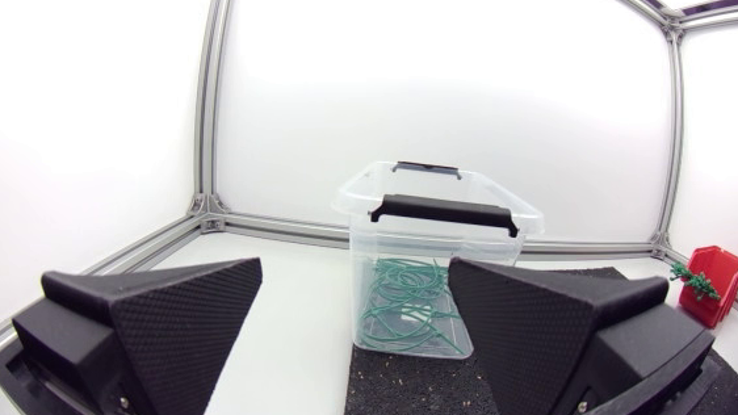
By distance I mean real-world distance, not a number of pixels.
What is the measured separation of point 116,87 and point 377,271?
1.490 feet

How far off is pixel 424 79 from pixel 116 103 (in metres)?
0.572

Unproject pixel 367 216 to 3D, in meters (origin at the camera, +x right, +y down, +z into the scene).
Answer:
(-0.002, 0.007, 0.232)

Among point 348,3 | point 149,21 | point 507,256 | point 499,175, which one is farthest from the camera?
point 499,175

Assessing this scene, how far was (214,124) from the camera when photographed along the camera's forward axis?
578mm

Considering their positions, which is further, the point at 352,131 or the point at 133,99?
the point at 352,131

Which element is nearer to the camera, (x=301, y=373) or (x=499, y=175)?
(x=301, y=373)

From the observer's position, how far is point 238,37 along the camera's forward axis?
0.544m

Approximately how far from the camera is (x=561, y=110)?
569 mm

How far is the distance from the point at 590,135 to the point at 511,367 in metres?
0.762

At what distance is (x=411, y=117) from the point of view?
23.06 inches

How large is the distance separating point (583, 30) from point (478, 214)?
2.311 ft

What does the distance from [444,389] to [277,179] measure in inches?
20.61

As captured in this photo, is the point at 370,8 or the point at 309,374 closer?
the point at 309,374

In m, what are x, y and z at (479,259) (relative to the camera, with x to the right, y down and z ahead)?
(0.098, 0.047, 0.248)

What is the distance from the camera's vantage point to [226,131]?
1.967 ft

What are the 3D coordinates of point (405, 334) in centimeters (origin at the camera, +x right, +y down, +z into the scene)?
(3.9, 13.3, 29.2)

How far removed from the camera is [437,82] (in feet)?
1.853

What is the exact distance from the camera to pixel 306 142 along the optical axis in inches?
23.74

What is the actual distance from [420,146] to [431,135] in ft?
0.103

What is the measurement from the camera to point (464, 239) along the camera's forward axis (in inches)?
9.43

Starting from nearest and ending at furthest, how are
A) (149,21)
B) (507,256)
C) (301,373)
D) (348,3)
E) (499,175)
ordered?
(507,256), (301,373), (149,21), (348,3), (499,175)

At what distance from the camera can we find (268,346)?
30.5cm
